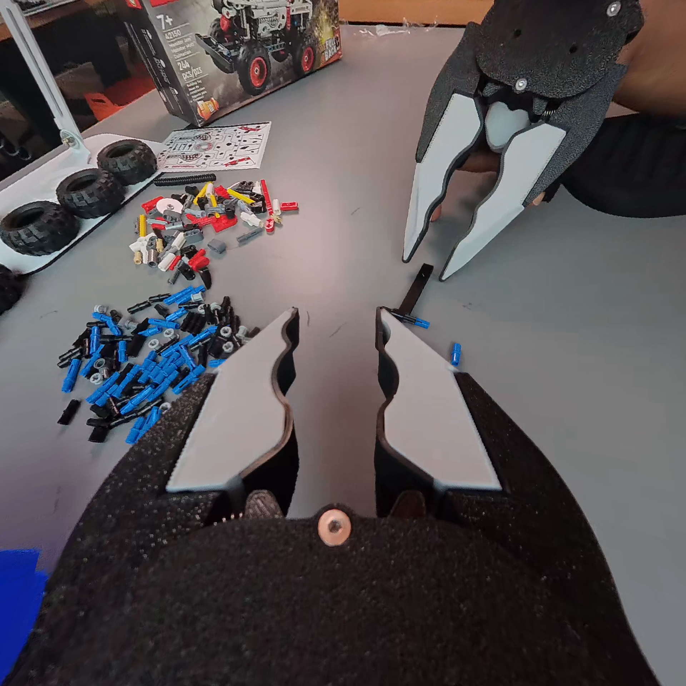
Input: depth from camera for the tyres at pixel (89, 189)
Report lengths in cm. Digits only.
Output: 27.1
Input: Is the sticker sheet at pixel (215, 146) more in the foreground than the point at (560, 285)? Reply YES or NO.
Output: NO
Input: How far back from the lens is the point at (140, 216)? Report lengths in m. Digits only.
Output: 0.286
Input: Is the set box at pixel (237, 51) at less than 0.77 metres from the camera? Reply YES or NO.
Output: YES
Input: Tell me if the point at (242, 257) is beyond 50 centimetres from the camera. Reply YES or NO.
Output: NO
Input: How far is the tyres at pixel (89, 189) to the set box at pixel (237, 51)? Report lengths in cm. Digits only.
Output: 25.3
